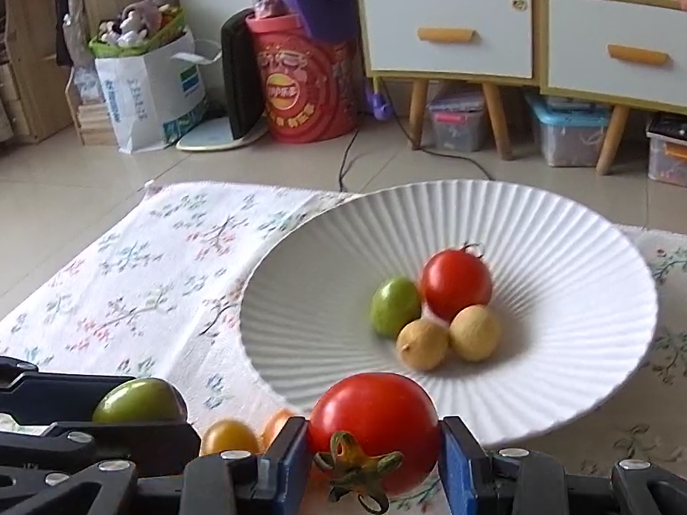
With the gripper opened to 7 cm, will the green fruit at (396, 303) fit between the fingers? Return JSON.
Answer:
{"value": true}
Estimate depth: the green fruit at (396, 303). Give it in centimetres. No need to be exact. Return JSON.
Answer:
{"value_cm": 28}
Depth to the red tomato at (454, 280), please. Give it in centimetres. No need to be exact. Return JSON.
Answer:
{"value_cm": 29}
